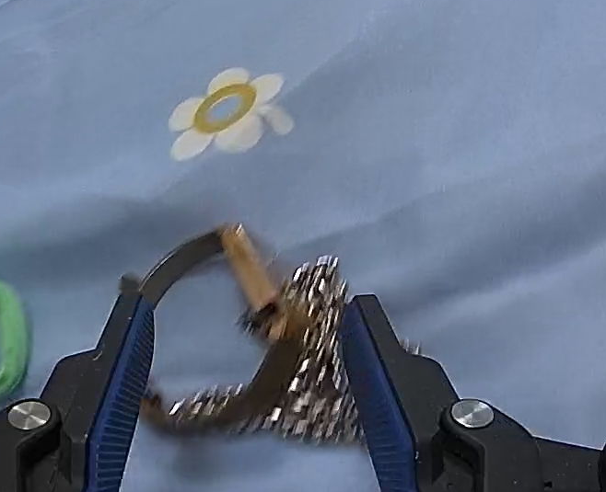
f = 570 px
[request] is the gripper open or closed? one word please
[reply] open
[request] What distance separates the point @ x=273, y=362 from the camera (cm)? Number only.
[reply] 15.2
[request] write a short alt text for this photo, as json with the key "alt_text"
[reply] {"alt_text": "a gripper's two fingers around a curved brown item and a shiny, beaded-looking silver item on flower-print fabric"}
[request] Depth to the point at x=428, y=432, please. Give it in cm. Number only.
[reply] 8.2
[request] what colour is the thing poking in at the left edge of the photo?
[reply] it's bright green.
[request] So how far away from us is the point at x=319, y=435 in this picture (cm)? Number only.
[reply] 14.5
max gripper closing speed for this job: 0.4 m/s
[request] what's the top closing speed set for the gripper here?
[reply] the top closing speed is set to 0.4 m/s.
